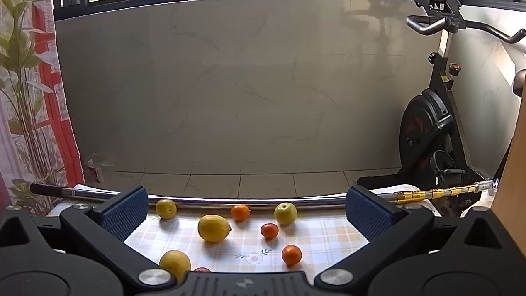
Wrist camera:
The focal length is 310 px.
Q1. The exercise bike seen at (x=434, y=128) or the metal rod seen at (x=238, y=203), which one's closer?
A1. That would be the metal rod.

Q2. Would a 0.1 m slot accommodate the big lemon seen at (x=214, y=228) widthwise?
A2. yes

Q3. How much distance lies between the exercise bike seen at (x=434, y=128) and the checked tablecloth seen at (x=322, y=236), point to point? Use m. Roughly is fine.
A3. About 0.85 m, straight-line.

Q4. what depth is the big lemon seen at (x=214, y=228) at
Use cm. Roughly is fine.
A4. 56 cm or so.

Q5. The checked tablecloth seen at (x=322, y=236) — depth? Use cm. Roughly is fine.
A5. It's roughly 57 cm from the lens.

